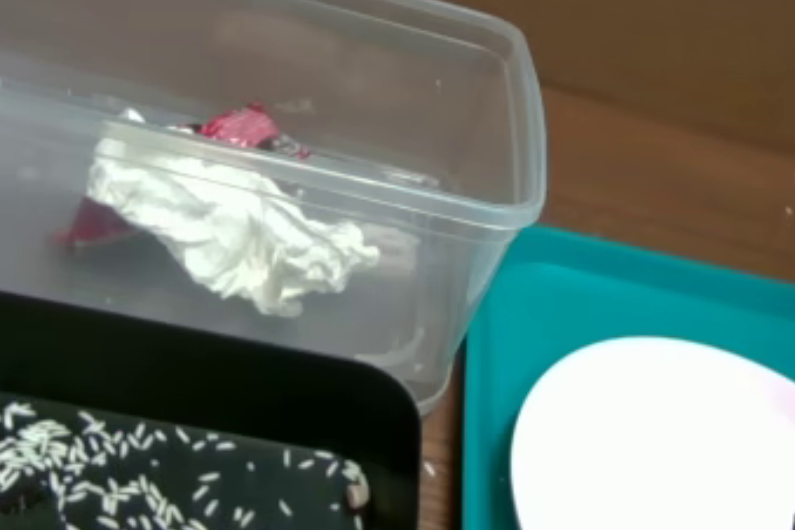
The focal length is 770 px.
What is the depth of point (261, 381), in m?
0.267
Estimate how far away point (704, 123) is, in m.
0.619
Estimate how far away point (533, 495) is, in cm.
27.2
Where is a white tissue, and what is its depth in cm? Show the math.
Pixel: (254, 252)
Endpoints: (96, 157), (344, 290)
Size in pixels = sqrt((344 - 96)^2 + (290 - 157)^2) = 281 px
Real size ≈ 9.4 cm
Depth = focal length * real size / size in pixels = 770 * 9.4 / 281 = 25.8 cm
